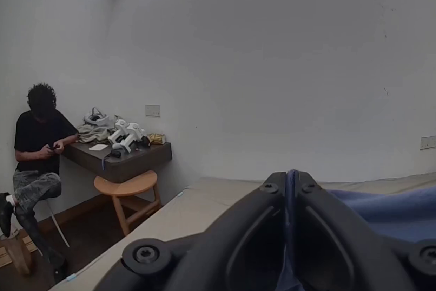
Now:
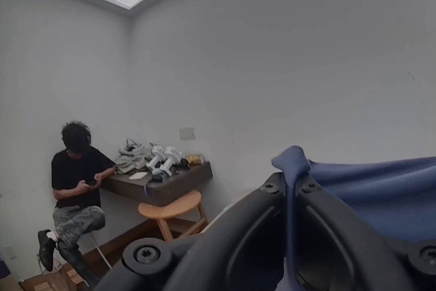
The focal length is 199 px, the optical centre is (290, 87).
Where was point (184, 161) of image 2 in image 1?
[145, 139]
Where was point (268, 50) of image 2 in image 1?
[247, 40]
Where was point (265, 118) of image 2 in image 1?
[232, 109]
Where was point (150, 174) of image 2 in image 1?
[110, 147]
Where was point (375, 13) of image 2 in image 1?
[362, 23]
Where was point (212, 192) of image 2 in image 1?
[170, 175]
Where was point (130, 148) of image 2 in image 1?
[95, 117]
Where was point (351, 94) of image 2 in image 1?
[322, 100]
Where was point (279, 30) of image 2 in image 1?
[262, 22]
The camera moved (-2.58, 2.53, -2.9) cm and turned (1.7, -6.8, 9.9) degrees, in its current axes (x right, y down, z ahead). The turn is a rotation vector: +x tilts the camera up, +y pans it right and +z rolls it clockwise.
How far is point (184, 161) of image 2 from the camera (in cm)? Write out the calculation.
Same point in image 1: (145, 139)
Lens distortion: too large to triangulate
Depth ≈ 130.0 cm
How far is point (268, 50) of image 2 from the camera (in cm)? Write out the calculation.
Same point in image 1: (247, 40)
Lens distortion: small
Corrected for the turn = (247, 40) rotated by (-1.7, 6.8, -9.9) degrees = (265, 53)
Parallax in x = 265 − 268 = -3 px, too small to triangulate
Depth ≈ 143.7 cm
